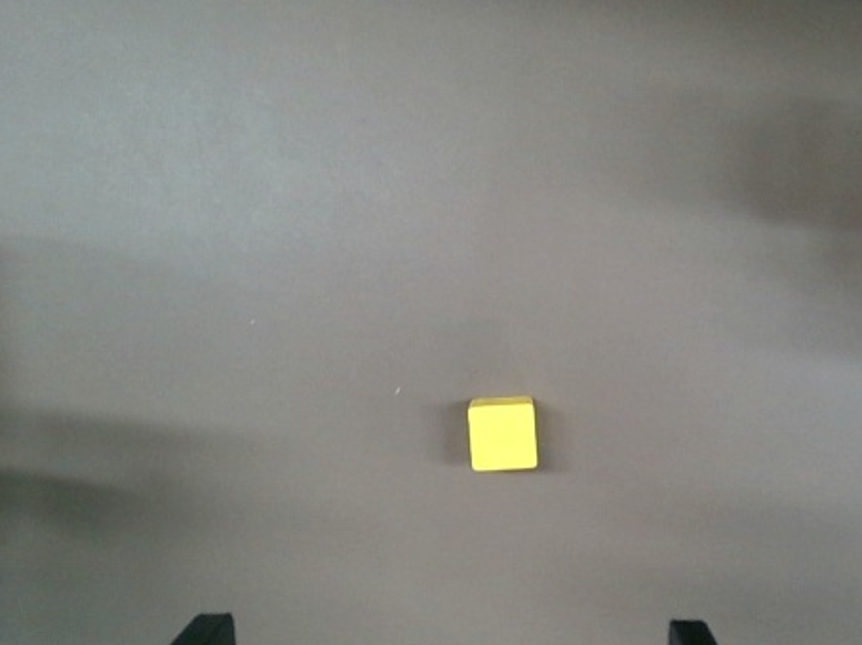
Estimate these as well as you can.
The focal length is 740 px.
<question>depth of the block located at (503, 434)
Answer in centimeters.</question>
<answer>55.8 cm</answer>
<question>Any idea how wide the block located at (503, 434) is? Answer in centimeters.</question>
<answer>5.2 cm</answer>
